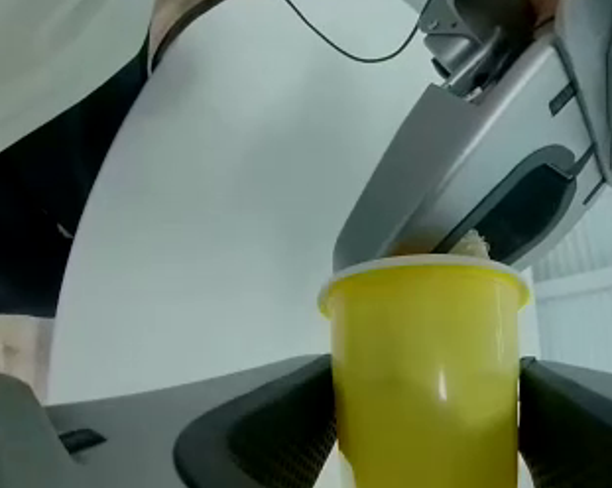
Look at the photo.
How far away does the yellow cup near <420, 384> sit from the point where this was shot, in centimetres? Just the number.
7.7
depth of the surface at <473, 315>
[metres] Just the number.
0.079
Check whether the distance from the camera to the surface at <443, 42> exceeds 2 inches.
yep
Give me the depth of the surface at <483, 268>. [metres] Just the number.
0.081
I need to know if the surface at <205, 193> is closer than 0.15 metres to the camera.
nope
